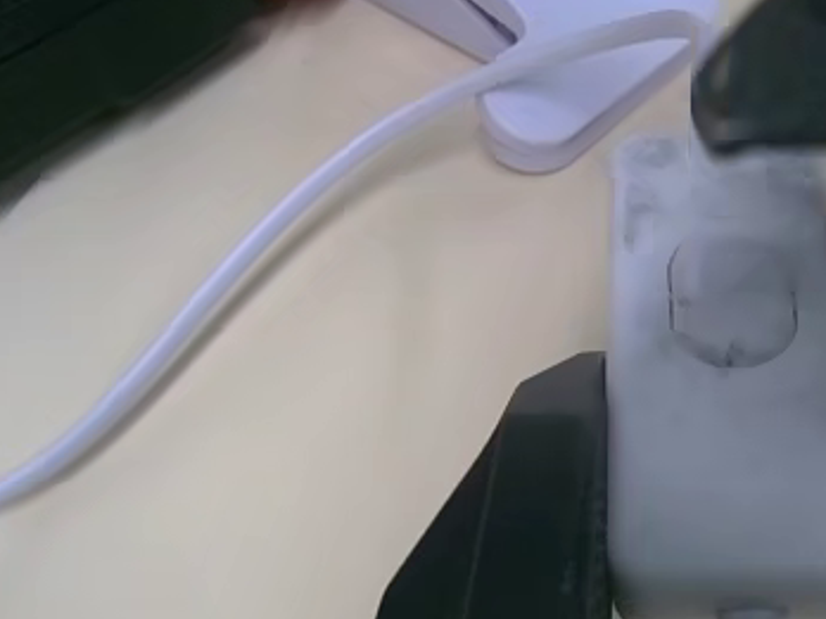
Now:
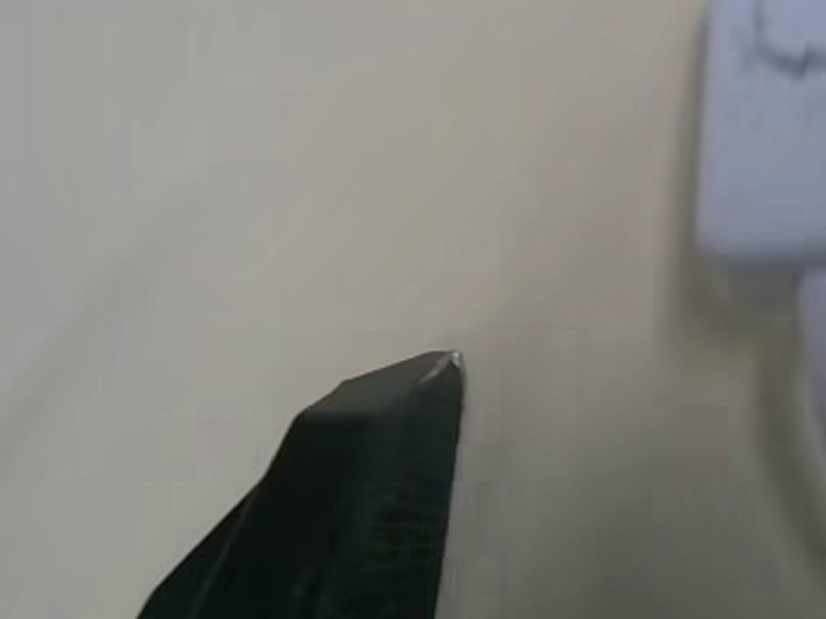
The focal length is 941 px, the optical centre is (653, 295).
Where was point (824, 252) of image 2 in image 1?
moved
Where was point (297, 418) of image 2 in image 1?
on the gripper
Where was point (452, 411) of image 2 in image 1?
on the gripper
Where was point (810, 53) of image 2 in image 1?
moved
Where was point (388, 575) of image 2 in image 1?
on the gripper
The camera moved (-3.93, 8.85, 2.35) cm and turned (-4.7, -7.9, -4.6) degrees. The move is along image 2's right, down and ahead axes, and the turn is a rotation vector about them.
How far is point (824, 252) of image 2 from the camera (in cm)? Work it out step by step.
In image 1: it moved, so can't triangulate
Estimated depth ≈ 8.8 cm
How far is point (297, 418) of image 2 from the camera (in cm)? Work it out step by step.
In image 1: it moves with the camera, so can't triangulate
Estimated depth ≈ 7.9 cm
